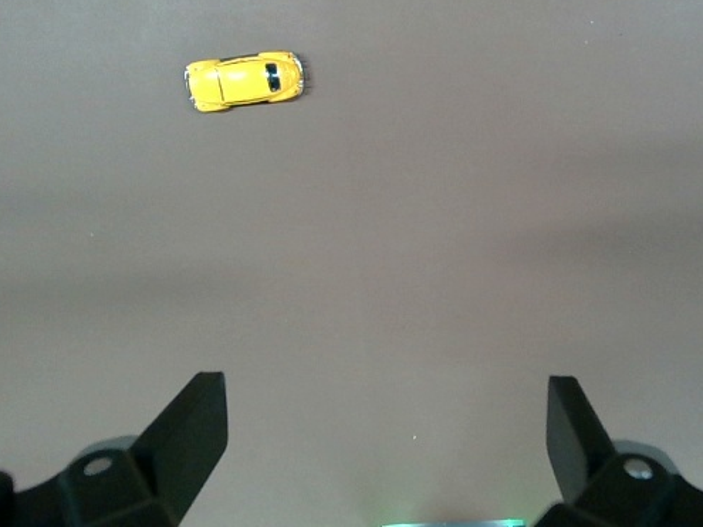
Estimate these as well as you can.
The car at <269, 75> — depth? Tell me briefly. Close to 497 mm.
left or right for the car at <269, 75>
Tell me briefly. Left, I think.
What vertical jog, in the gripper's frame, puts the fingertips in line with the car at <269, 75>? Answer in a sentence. You need 122 mm up.
